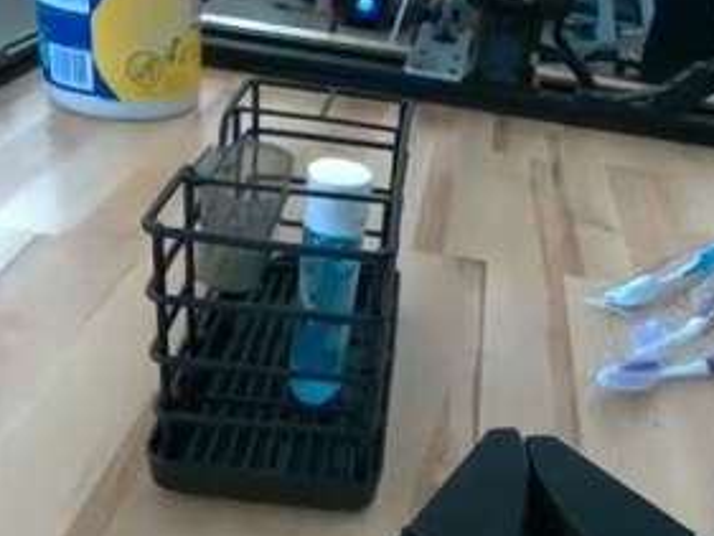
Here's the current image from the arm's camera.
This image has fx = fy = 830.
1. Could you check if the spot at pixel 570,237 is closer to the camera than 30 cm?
no
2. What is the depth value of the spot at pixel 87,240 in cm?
47.5 cm
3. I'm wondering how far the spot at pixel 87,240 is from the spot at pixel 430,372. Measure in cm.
21.1 cm
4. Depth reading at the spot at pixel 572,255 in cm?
51.6 cm
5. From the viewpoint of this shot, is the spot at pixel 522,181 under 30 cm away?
no
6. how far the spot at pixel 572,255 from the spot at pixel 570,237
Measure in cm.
2.6 cm
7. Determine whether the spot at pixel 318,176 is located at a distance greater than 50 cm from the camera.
no
